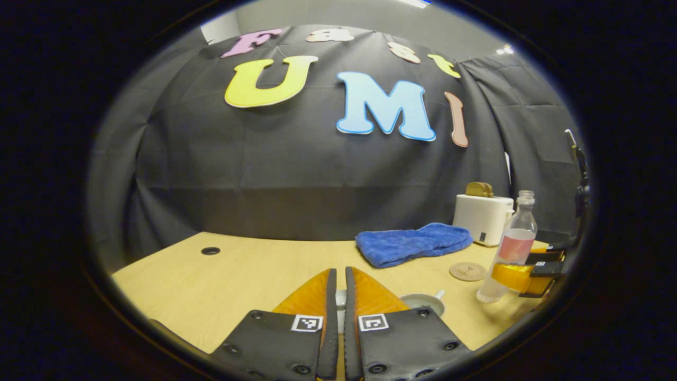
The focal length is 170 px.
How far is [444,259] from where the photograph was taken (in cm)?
34.7

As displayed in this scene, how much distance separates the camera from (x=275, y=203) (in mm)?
497

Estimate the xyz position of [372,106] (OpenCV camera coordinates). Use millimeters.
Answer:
(122, -364, 515)

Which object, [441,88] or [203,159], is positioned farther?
[441,88]

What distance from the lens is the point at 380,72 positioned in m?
0.512

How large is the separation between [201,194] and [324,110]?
0.539 metres

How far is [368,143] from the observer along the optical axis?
522 mm

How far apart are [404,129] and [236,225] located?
0.697 m

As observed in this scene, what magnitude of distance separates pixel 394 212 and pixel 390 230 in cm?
7.0

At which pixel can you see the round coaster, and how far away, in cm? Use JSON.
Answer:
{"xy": [467, 272], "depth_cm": 24.6}

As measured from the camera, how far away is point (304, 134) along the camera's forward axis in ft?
1.621

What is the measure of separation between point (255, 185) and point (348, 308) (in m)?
0.500

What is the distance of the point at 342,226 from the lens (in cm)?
53.2

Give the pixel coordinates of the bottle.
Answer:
[511, 248]

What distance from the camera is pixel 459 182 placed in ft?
1.910

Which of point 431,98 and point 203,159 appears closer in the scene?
point 203,159

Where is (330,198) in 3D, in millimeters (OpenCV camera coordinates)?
(-22, 5, 518)

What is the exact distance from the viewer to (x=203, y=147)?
42.7 centimetres

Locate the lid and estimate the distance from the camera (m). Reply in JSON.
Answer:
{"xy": [341, 302], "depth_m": 0.080}

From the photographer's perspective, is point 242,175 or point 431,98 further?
point 431,98
